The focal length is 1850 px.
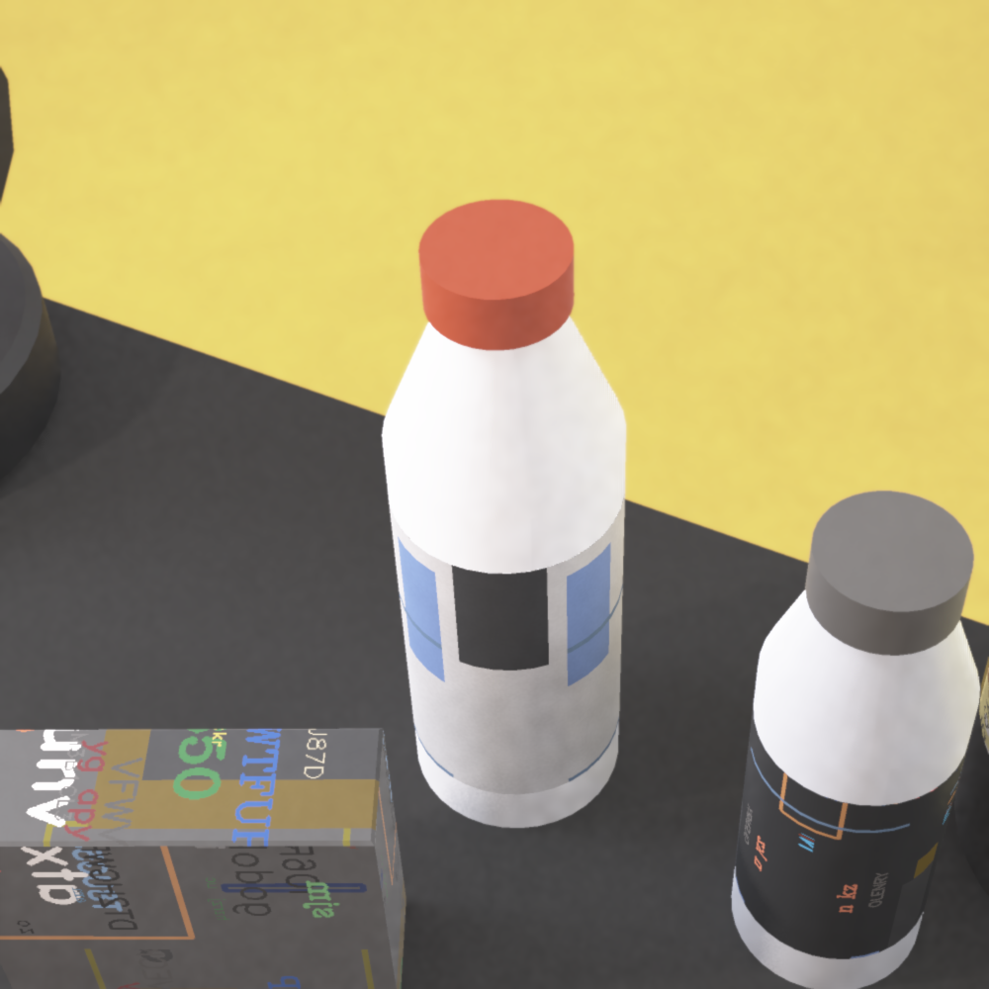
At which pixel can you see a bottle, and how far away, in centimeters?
(856, 744), 35.8 centimeters

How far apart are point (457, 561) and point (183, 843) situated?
0.263ft

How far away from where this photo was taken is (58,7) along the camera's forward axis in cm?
208.4

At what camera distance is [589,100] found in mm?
1929

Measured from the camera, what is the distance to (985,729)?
16.60 inches

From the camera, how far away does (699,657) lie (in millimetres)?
493

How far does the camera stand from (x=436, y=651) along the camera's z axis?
0.416 m

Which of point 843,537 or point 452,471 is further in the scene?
point 452,471

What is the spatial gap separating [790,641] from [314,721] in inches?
6.37

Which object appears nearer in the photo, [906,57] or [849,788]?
[849,788]

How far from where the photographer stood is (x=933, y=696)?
1.163ft

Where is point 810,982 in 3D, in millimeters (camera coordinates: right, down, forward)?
(73, 112, 425)

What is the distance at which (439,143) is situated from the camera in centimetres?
188.8

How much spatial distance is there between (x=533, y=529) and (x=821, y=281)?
139.4 centimetres

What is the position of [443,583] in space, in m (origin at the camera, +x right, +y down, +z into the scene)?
(-0.011, 0.019, 0.395)

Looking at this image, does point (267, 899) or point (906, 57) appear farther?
point (906, 57)

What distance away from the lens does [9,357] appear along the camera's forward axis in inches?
20.93

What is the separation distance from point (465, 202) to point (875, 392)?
18.09 inches
